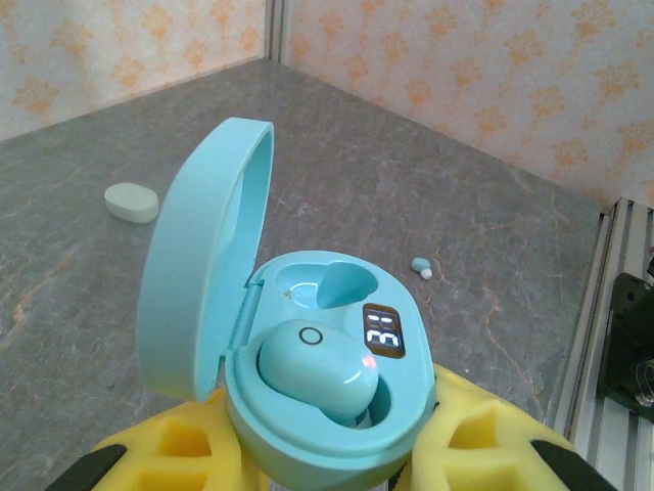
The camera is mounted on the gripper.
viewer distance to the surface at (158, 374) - 61 mm
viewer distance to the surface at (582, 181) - 675 mm
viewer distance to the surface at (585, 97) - 615 mm
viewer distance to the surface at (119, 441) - 63 mm
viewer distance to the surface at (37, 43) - 519 mm
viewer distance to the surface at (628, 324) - 422 mm
